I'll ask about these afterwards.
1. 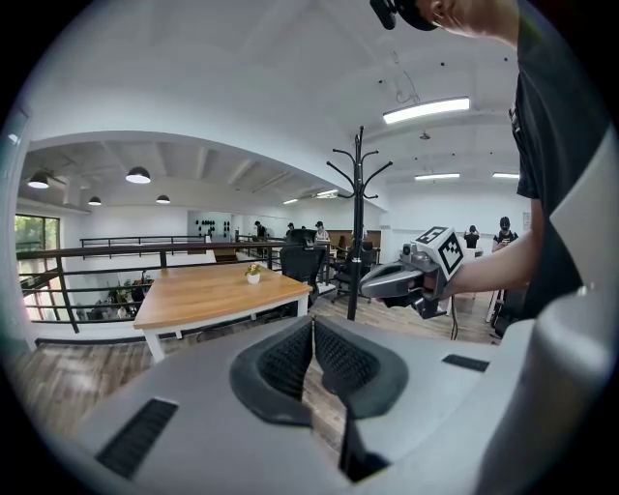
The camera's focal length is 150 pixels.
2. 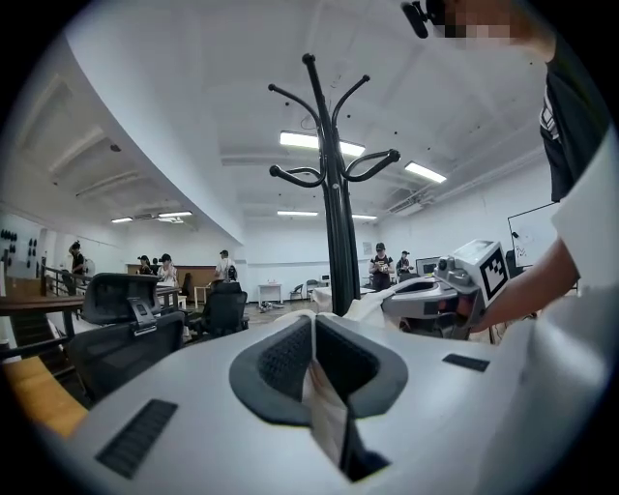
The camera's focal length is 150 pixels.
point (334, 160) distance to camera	28 cm
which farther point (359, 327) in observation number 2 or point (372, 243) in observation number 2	point (372, 243) in observation number 2
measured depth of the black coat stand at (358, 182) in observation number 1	78 cm
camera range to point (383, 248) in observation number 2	275 cm
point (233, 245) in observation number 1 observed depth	162 cm
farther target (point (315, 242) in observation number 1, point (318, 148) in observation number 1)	point (318, 148) in observation number 1
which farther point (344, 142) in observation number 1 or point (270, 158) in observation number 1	point (344, 142) in observation number 1
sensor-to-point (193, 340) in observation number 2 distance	169 cm
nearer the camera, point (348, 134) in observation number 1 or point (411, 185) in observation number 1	point (348, 134) in observation number 1
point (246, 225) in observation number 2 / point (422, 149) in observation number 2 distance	554 cm
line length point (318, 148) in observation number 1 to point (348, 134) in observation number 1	119 cm
